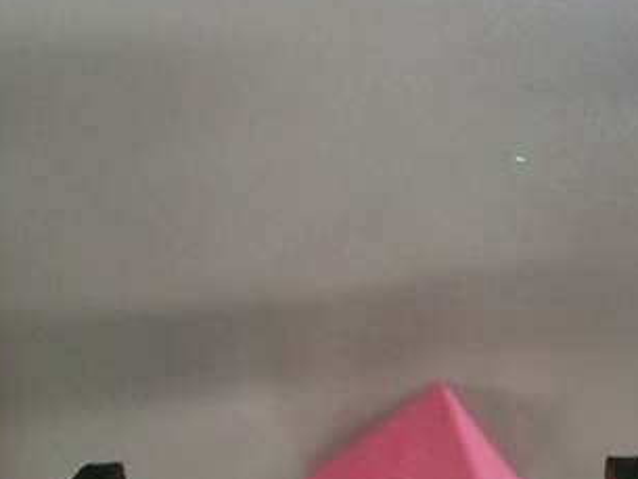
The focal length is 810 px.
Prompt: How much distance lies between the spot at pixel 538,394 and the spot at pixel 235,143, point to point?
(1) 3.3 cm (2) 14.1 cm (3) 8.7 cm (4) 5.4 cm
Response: 2

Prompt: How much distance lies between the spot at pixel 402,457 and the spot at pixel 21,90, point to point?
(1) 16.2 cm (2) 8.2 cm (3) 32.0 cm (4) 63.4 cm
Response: 1

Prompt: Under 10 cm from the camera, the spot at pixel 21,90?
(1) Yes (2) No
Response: 2

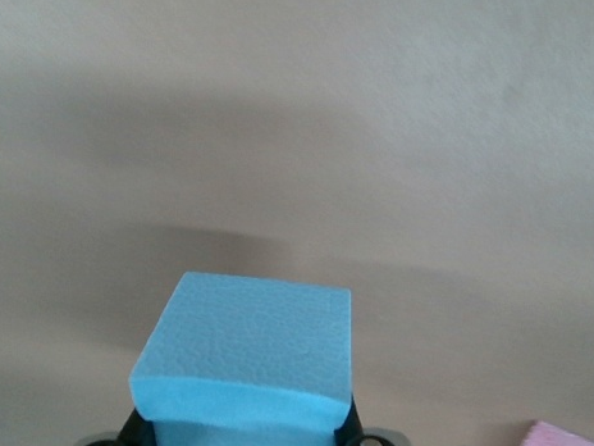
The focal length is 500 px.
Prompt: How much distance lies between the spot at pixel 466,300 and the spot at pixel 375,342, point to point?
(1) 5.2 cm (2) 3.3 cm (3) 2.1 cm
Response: 1

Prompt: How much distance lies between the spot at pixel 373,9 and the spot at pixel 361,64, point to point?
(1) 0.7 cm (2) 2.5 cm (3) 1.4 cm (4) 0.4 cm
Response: 2

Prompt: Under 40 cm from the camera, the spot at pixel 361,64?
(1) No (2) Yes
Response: 2

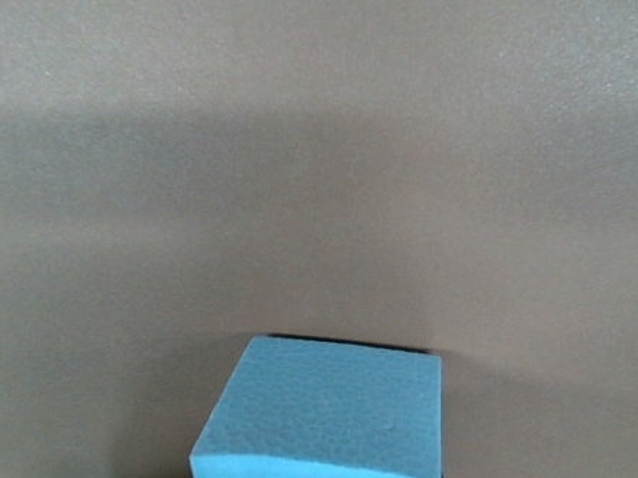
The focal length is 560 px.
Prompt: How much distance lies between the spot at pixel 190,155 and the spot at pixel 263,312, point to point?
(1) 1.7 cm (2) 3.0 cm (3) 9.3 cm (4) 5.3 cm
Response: 4

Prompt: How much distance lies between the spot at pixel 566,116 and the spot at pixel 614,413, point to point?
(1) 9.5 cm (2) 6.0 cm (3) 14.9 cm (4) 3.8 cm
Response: 1

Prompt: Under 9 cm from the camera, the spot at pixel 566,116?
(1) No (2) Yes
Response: 1

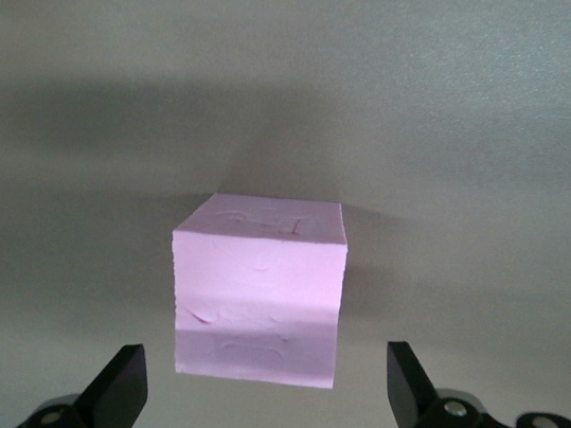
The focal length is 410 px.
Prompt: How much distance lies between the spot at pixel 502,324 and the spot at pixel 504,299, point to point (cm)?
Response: 1.4 cm

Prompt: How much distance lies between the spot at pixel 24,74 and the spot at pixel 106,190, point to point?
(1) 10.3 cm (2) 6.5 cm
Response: 2

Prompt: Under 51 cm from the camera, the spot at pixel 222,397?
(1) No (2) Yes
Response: 2

